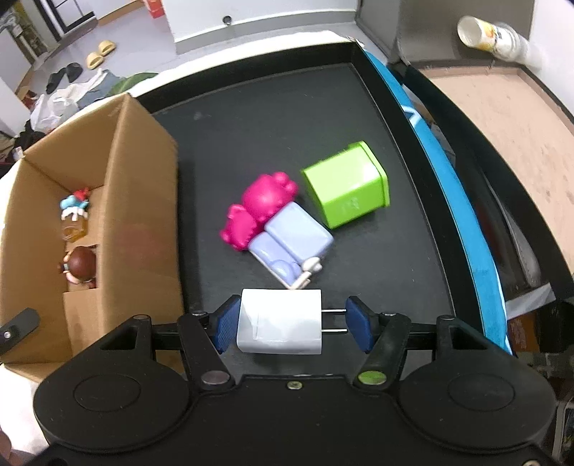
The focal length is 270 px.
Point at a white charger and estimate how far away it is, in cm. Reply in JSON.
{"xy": [280, 326], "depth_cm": 12.8}
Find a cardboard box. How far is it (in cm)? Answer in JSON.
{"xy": [140, 214], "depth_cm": 15.1}
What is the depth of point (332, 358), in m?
0.187
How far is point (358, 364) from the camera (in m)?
0.185
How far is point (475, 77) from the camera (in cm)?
32.4
